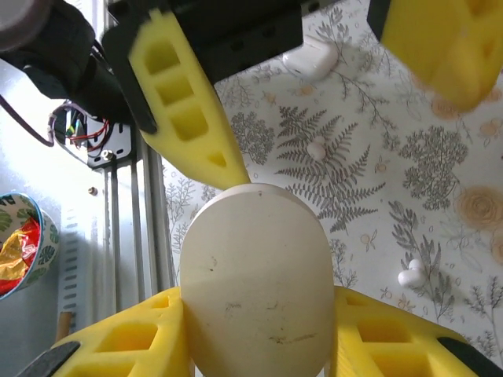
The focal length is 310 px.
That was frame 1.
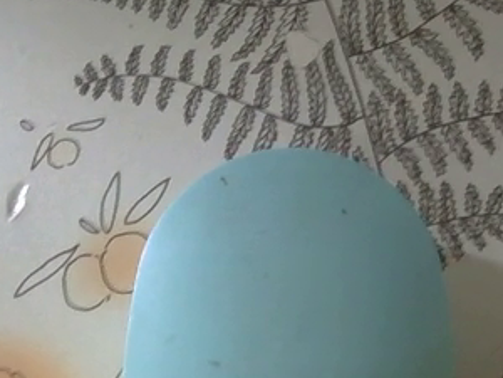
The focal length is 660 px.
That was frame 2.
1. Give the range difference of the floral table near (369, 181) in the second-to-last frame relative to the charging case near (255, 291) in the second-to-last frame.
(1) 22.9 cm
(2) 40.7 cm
(1) 22.9 cm
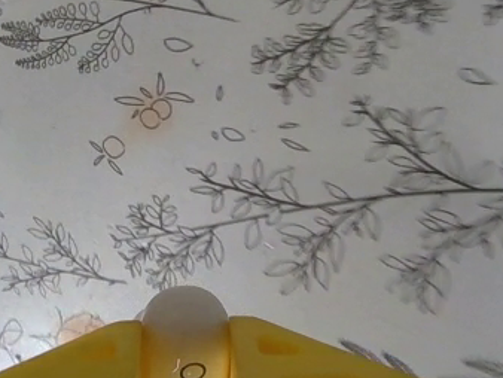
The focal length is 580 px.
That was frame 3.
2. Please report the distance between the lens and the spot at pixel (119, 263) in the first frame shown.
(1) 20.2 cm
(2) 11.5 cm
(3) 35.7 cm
(3) 35.7 cm
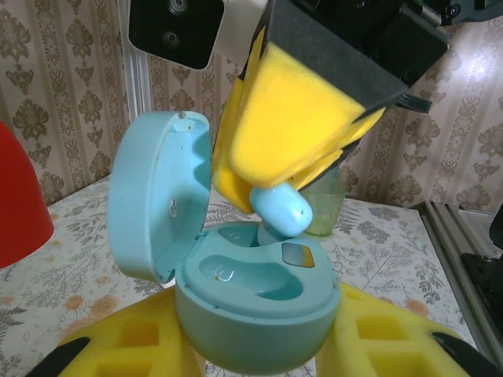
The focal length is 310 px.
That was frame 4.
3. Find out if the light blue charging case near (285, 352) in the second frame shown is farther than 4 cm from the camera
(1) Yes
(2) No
(1) Yes
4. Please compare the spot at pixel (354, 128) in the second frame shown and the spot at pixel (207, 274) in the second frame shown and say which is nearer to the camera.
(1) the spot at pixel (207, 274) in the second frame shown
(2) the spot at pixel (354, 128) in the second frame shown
(1) the spot at pixel (207, 274) in the second frame shown
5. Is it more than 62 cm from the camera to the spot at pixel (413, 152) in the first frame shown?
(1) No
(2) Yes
(1) No
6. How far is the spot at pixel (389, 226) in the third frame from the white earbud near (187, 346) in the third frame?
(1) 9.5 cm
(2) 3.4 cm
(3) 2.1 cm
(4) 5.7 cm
(4) 5.7 cm
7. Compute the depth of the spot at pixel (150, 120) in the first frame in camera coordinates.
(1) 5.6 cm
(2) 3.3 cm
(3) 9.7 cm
(3) 9.7 cm
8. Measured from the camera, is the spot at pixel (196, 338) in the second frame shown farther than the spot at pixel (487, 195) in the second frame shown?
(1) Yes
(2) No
(2) No
